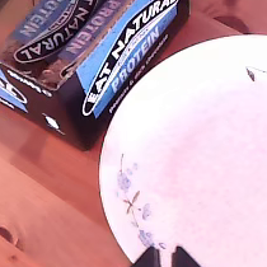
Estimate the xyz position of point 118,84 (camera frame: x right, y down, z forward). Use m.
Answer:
(-0.010, -0.034, 0.402)

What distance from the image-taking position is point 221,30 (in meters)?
0.448

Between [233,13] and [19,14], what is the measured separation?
0.175m

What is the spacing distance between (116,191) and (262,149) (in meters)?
0.104

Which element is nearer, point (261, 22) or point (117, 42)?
point (117, 42)

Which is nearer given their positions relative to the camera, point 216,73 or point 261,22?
point 216,73

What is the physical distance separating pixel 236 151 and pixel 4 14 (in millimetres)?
229

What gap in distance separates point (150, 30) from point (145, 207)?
122mm

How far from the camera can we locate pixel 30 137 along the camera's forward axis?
42.8 cm

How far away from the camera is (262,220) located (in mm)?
366

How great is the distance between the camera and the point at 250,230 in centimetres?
36.4

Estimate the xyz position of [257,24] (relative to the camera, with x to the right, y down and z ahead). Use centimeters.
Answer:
(9.7, -8.5, 44.6)

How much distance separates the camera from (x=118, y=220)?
0.358 m

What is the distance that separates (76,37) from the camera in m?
0.429

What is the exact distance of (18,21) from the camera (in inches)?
18.85

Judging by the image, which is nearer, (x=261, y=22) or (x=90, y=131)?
(x=90, y=131)

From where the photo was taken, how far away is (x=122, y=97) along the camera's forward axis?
0.421 m
